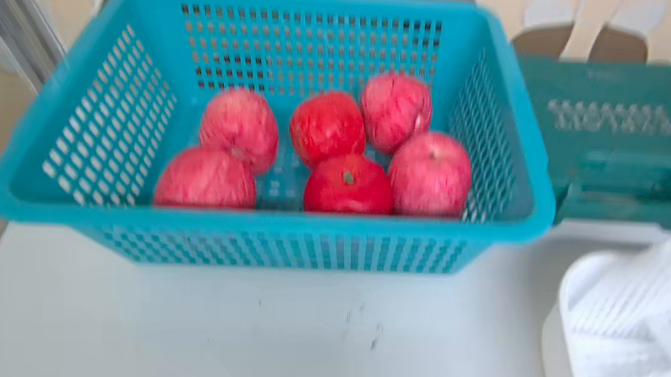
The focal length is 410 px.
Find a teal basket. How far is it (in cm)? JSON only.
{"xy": [272, 221], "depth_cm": 24.2}
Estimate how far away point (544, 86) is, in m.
0.408
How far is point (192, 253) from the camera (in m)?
0.316
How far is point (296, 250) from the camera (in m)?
0.304
